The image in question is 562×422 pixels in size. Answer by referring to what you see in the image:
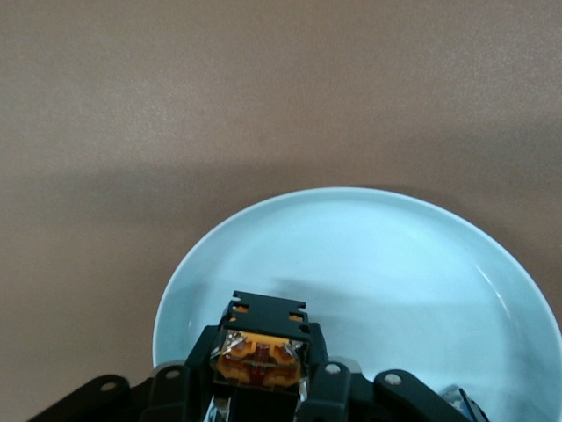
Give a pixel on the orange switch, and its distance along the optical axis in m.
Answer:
[260,356], 0.125 m

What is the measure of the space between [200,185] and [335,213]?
66mm

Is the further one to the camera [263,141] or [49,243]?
[49,243]

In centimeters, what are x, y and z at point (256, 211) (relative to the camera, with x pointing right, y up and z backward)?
(-1.1, 0.1, -14.5)

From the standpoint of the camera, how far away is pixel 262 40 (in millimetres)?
146

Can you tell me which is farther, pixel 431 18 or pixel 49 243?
pixel 49 243

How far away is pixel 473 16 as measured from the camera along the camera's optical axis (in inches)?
5.13

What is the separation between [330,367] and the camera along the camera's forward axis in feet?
0.385

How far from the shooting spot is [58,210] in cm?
18.2

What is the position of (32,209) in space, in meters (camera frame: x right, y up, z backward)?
(-0.137, 0.003, -0.185)

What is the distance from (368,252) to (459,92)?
0.251 feet

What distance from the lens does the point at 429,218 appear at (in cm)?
13.9

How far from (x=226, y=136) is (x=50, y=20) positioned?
0.101 m

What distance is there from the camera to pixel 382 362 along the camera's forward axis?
16.6cm

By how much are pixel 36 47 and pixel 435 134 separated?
0.627 ft

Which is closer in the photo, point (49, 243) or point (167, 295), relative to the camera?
point (167, 295)

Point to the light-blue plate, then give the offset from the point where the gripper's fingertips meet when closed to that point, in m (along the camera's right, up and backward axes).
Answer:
[369,264], offset (0.049, 0.040, 0.008)

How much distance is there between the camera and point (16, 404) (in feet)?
0.718

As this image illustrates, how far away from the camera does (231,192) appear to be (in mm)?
163
